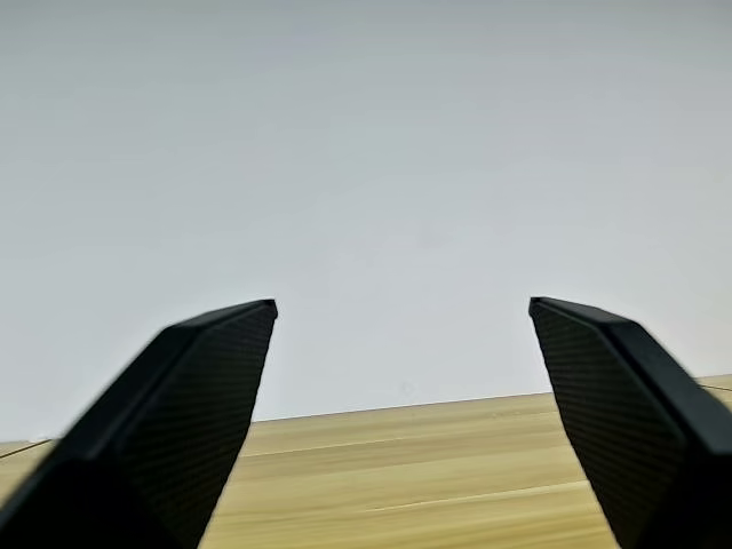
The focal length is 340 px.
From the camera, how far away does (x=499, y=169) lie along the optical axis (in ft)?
2.140

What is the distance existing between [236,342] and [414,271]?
0.592 meters

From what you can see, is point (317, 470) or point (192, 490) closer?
point (192, 490)

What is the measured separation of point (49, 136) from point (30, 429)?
0.543 m

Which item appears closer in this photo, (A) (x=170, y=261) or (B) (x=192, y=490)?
(B) (x=192, y=490)

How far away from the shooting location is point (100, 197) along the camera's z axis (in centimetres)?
62.1

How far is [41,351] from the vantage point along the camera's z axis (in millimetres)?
641

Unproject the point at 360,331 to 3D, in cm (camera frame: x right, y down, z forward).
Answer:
(-2.5, 7.5, 66.4)

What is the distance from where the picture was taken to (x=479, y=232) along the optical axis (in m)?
0.655

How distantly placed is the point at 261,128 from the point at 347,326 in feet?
1.290

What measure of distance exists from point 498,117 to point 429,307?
0.375 m

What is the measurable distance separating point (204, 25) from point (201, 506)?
792mm

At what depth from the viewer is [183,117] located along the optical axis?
621 mm

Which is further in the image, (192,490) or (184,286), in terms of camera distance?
(184,286)

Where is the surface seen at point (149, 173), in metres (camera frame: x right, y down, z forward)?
(-0.406, -0.215, 0.626)

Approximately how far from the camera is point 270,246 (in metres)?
0.647

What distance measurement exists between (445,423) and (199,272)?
0.542 m

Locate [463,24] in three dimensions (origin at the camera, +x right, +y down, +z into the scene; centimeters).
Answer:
(16.4, -49.0, 63.4)

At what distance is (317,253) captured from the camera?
0.650 m

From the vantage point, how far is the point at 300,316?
657mm

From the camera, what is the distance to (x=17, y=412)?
641 mm
